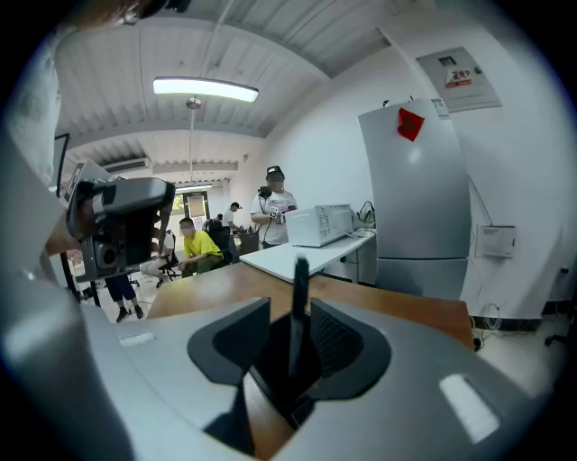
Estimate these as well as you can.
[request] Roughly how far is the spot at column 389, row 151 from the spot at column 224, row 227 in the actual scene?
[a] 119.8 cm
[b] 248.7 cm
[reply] b
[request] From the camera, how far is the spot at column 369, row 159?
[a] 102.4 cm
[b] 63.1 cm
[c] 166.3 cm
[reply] b
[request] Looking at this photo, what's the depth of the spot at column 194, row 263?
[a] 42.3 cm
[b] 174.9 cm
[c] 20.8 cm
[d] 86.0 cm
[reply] b
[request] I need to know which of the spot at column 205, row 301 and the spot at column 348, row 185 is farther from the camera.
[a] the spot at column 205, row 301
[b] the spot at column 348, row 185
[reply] b
